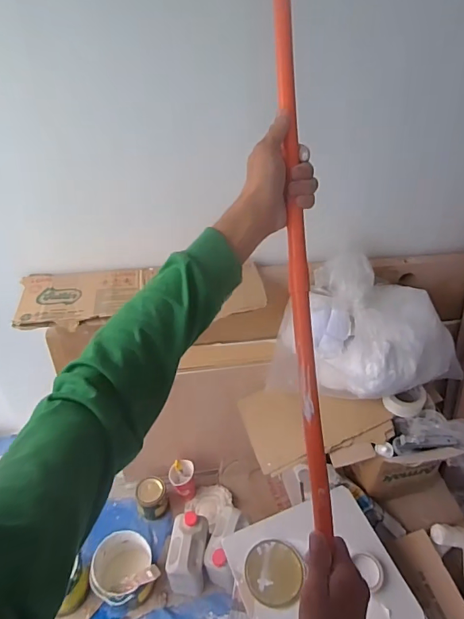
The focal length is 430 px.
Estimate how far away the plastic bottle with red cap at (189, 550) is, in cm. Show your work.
Endpoints: (184, 513), (177, 594)
Physical span ≈ 25.4 cm
Apparent span = sqrt((184 - 177)^2 + (594 - 513)^2) = 81 px
Depth = focal length * physical span / apparent span = 430 * 25.4 / 81 = 134.8 cm
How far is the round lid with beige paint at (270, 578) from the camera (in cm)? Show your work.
Endpoints: (274, 539), (274, 608)
Physical span ≈ 18.2 cm
Apparent span = 608 - 539 = 69 px
Depth = focal length * physical span / apparent span = 430 * 18.2 / 69 = 113.4 cm
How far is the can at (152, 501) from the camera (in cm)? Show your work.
Endpoints: (152, 476), (152, 520)
Physical span ≈ 15.5 cm
Apparent span = 520 - 476 = 44 px
Depth = focal length * physical span / apparent span = 430 * 15.5 / 44 = 151.5 cm
